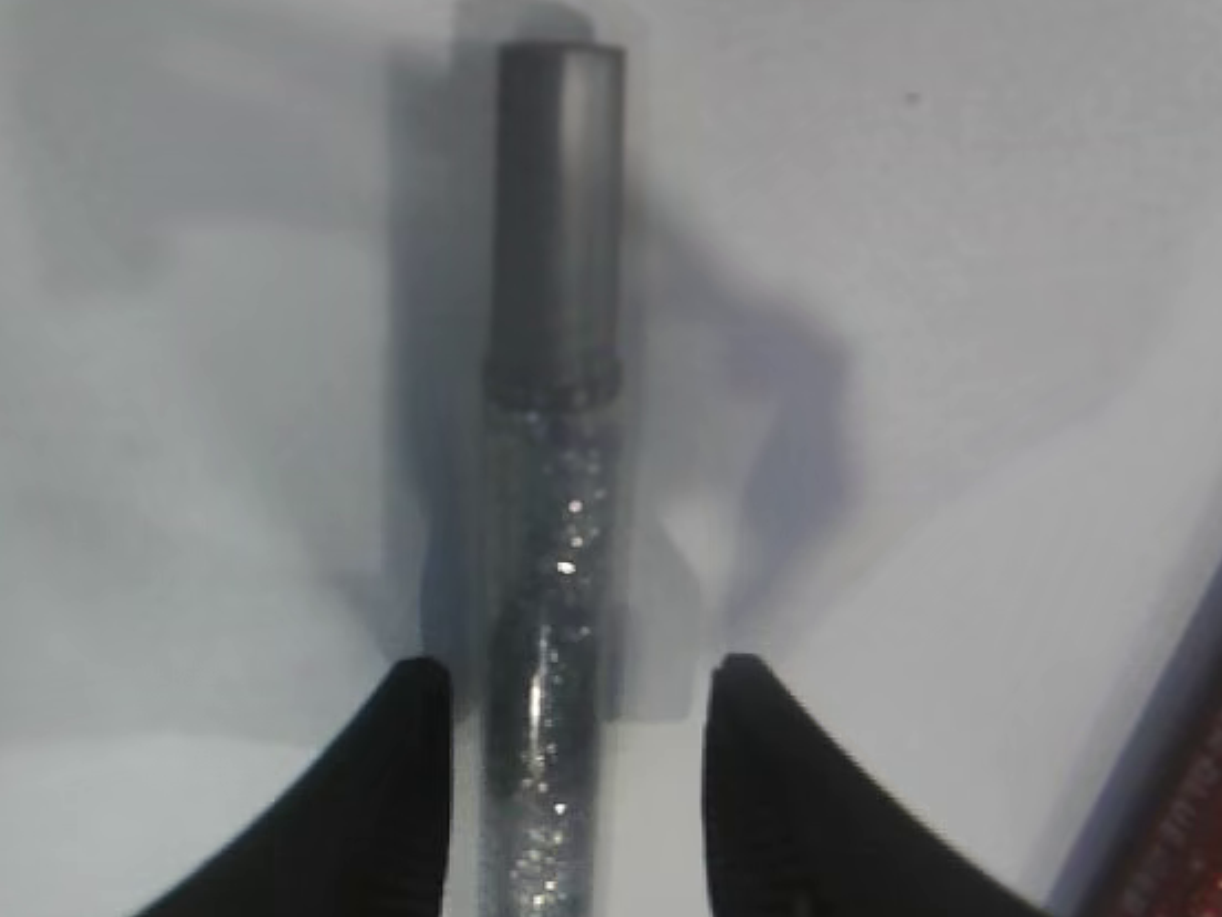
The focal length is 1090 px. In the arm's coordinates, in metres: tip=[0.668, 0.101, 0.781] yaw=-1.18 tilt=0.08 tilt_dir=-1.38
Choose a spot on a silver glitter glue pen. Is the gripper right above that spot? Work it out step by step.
Silver glitter glue pen: at (554, 371)
Where the gripper would land: (581, 761)
Error right in the picture ~ -0.003 m
Error up in the picture ~ 0.046 m
Picture right, in the arm's axes = (cos(yaw), sin(yaw)) = (cos(-1.18), sin(-1.18)) = (0.381, -0.925)
Picture up, in the arm's axes = (-sin(yaw), cos(yaw)) = (0.925, 0.381)
Move = error right * picture right + error up * picture up = -0.003 * (0.381, -0.925) + 0.046 * (0.925, 0.381) = (0.041, 0.020) m
Goal = tip + move = (0.668, 0.101) + (0.041, 0.020) = (0.709, 0.121) m
Distance to move = sqrt(0.041**2 + 0.020**2) = 0.046 m
Lined up (within 0.02 m)? 0.046 >= 0.02, so no
